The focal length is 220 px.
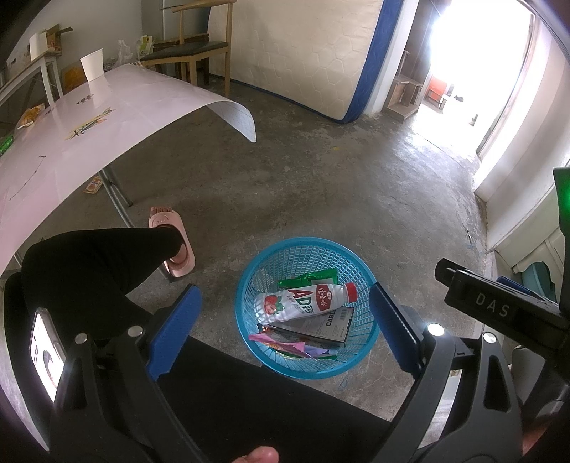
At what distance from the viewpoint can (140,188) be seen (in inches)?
27.33

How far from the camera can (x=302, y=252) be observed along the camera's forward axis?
0.42 metres

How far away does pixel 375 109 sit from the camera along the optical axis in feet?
4.18

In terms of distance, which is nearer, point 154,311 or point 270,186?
point 154,311

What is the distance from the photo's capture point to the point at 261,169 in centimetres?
81.3

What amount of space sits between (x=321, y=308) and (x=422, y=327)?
32.3 cm

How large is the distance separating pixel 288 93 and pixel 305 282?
1.21 m

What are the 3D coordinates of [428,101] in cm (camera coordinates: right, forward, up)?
(201.2, 223.0, 177.8)

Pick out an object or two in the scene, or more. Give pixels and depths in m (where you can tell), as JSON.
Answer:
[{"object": "green wrapper", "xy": [310, 278], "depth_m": 0.445}, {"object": "red cap", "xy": [352, 292], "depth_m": 0.379}, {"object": "grey cable box", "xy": [326, 326]}, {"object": "round blue plastic mesh basket", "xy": [360, 264]}, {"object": "white paper cup", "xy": [93, 66]}, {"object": "pale pink table", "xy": [107, 118]}]

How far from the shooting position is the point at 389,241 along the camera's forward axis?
27.12 inches

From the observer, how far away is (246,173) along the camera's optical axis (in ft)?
2.59

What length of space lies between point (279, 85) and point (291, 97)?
122 millimetres

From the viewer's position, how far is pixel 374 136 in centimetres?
111.5

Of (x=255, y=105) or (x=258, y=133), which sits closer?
(x=258, y=133)

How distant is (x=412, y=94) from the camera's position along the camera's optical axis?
4.570 ft

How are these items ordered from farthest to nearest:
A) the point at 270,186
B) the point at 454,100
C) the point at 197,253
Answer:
the point at 454,100 > the point at 270,186 > the point at 197,253

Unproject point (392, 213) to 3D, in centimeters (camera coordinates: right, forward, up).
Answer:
(40.7, 77.0, 5.3)

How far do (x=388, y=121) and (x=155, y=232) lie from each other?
5.046 feet
